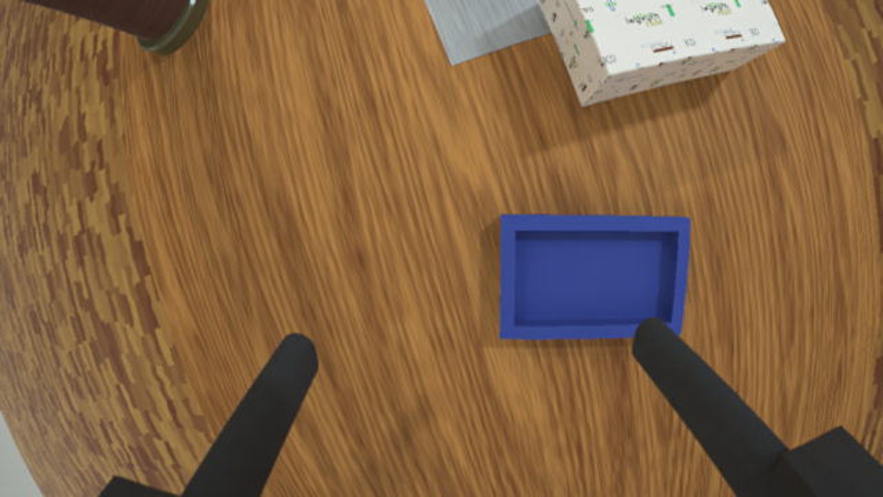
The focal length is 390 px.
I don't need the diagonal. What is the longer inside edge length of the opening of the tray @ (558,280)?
10.8 cm
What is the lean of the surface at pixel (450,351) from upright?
90°
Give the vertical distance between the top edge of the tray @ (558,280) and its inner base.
1.3 cm
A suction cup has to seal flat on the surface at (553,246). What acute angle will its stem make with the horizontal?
90°
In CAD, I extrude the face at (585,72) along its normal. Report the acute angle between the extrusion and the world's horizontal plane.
0°
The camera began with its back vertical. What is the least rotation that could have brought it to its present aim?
79°
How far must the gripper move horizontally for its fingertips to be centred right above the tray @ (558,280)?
6.9 cm
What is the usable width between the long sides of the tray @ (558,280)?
6.1 cm
